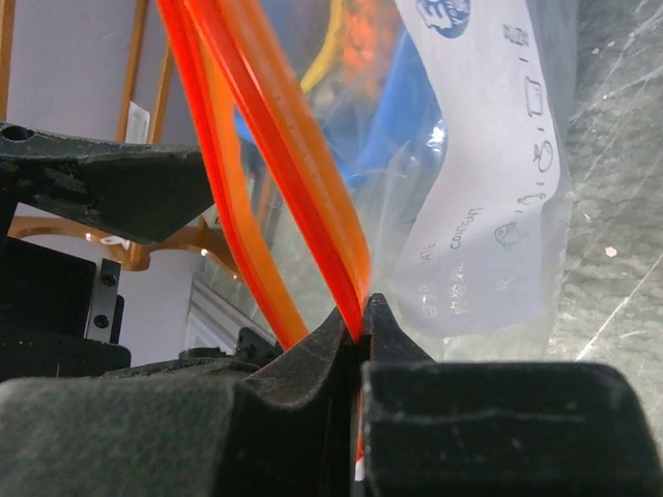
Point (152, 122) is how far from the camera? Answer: 54.0 cm
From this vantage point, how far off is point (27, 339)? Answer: 17.3 cm
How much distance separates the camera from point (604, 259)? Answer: 29.4 cm
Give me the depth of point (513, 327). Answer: 34.6 cm
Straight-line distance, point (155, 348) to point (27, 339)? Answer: 69.6 cm
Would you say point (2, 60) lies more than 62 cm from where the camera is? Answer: No
